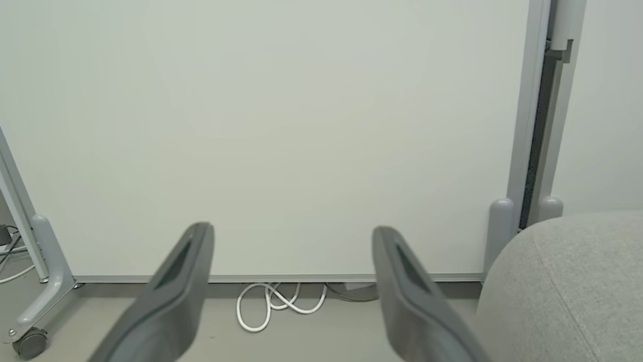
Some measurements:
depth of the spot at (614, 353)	283 mm.
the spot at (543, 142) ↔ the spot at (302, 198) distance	426 mm.
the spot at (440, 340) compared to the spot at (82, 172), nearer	The spot at (440, 340).
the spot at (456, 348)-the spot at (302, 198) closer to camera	The spot at (456, 348).
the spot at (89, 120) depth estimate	751 mm.
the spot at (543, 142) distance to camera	699 mm.
